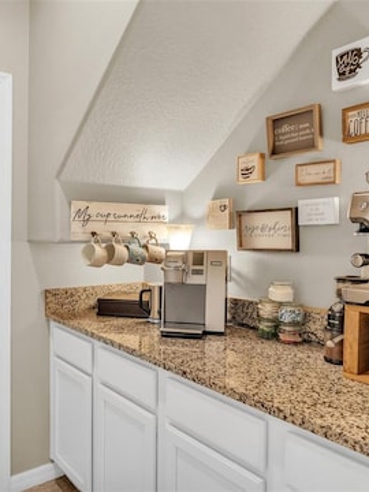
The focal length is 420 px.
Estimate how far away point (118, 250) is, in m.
1.868
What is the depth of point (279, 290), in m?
1.613
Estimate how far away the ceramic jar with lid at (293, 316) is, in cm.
156.3
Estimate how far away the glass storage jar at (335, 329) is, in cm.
135.8
